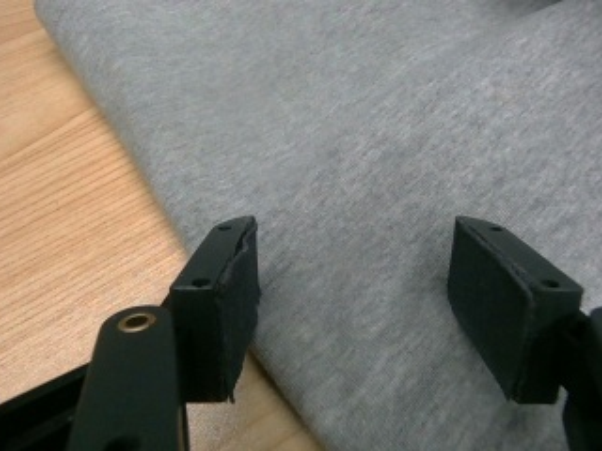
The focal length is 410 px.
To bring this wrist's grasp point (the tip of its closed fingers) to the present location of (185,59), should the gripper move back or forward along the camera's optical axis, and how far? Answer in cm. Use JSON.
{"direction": "forward", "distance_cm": 3.5}

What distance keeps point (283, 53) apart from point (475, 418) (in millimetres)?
132

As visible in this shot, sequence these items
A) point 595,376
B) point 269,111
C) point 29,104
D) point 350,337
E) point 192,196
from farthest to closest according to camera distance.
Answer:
point 29,104 > point 269,111 > point 192,196 > point 350,337 > point 595,376

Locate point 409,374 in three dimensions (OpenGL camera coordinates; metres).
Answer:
(0.022, -0.030, -0.082)

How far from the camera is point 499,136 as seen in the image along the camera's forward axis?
114 millimetres

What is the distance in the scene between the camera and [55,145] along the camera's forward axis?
0.472 feet

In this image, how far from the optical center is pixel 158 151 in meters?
0.119

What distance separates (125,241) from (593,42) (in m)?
0.168

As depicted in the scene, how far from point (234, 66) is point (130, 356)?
0.383 ft

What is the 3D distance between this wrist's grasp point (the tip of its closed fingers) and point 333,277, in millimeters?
21

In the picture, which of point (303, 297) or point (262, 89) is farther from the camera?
point (262, 89)

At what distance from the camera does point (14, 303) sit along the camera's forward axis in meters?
0.114

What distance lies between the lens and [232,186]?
11.1 cm

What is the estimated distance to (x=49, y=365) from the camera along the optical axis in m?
0.104

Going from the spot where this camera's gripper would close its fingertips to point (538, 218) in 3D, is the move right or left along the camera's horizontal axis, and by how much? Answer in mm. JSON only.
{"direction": "right", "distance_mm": 45}

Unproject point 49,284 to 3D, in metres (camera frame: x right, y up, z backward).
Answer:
(-0.070, -0.017, -0.116)

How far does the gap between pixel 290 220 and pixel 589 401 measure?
6.8 cm

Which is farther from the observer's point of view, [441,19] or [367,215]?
[441,19]

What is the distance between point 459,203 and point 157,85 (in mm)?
103

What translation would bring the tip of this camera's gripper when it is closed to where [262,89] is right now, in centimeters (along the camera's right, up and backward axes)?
(-2.6, 5.4, -2.7)

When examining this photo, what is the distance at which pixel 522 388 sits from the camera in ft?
0.224

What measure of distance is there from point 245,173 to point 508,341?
0.076 m

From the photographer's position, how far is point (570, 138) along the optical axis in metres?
0.113

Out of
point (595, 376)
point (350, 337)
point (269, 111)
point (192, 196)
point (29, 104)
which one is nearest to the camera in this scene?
point (595, 376)

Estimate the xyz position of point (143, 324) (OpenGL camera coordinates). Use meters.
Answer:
(-0.026, -0.016, -0.067)

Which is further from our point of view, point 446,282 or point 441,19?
point 441,19

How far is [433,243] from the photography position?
97 millimetres
